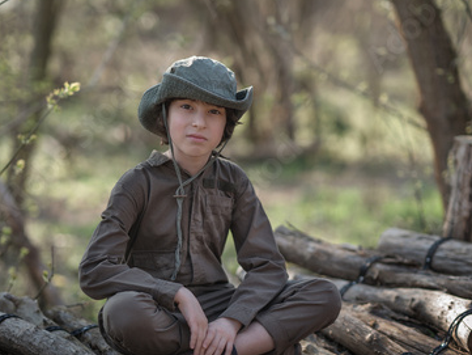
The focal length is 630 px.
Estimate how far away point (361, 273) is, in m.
3.881
